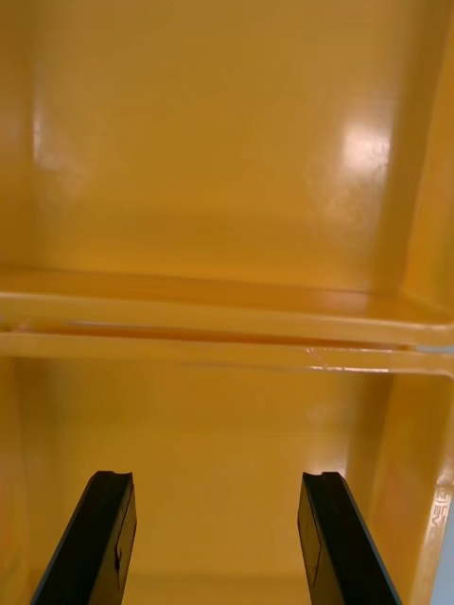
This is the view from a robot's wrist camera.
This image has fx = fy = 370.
Estimate how far from the lens the yellow bins at 228,190 is.
A: 155 millimeters
B: 267 millimeters
B

Estimate how far from the lens point 223,176 is.
A: 371 millimeters
B: 189 millimeters
C: 265 millimeters
D: 521 millimeters
C

Estimate how far from the lens point 147,423 is.
A: 164 millimeters
B: 305 millimeters
B

Estimate how far from the lens point 64,144 is.
A: 257 millimeters
B: 395 millimeters
C: 168 millimeters
A

Estimate how far from the lens point 399,519 is.
A: 195 millimeters
B: 441 millimeters
C: 664 millimeters
D: 293 millimeters
D

